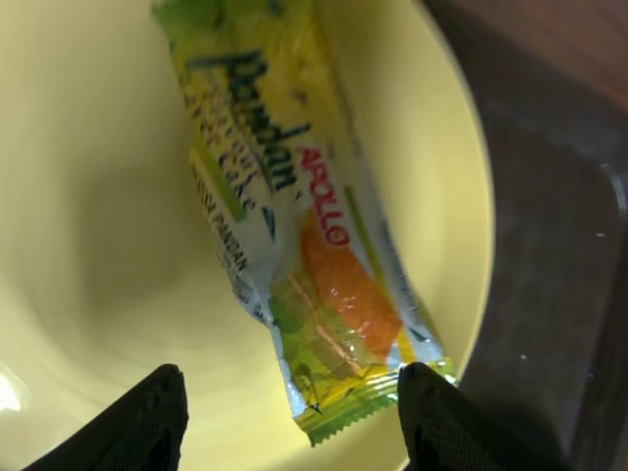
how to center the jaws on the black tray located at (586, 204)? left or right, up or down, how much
13.2 centimeters right, then 0.3 centimeters up
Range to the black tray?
18.6 centimeters
